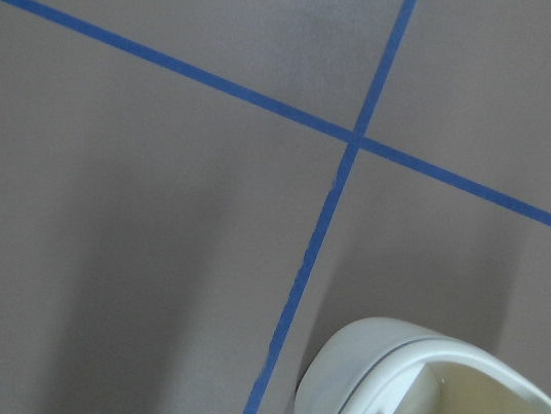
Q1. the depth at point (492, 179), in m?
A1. 0.398 m.

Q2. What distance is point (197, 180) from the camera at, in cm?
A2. 37.7 cm.

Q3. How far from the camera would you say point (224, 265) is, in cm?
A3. 37.3 cm.

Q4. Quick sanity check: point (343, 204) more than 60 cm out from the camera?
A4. No.

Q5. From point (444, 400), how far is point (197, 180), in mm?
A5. 259 mm.

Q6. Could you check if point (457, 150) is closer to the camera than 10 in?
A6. No.

